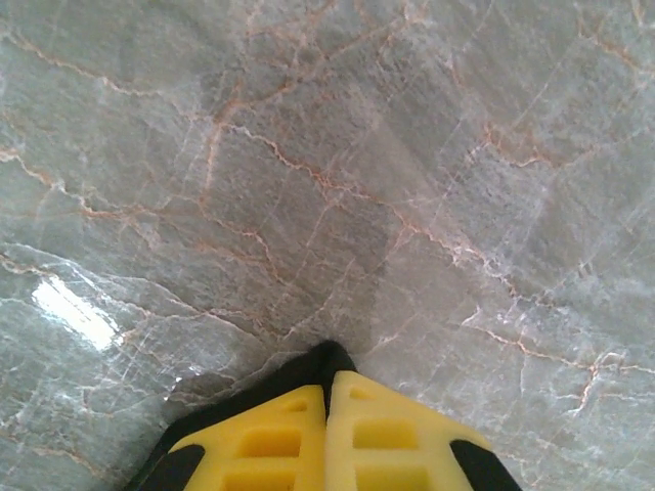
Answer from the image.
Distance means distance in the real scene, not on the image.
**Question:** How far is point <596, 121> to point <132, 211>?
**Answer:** 10.0 cm

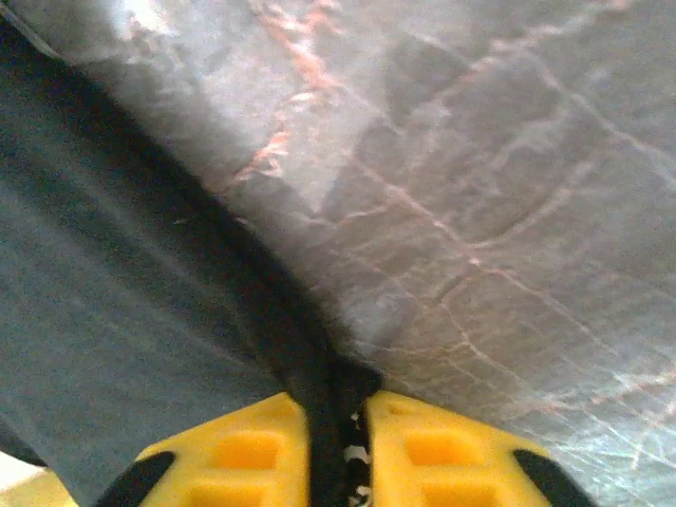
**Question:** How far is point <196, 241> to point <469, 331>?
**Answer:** 4.8 cm

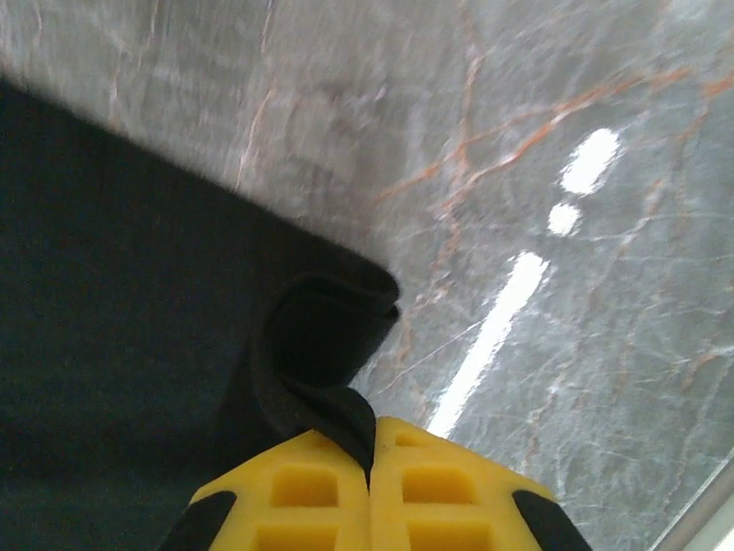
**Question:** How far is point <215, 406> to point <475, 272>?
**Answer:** 10.1 cm

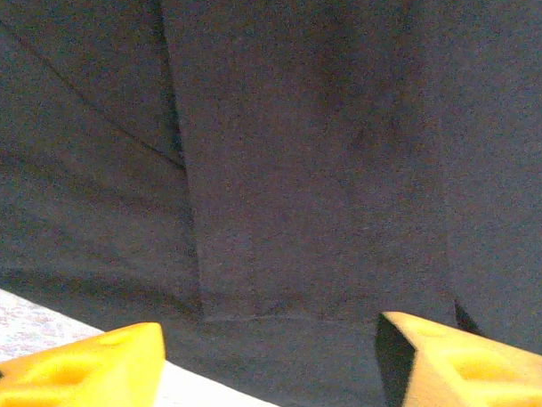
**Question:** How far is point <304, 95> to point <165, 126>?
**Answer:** 5.2 cm

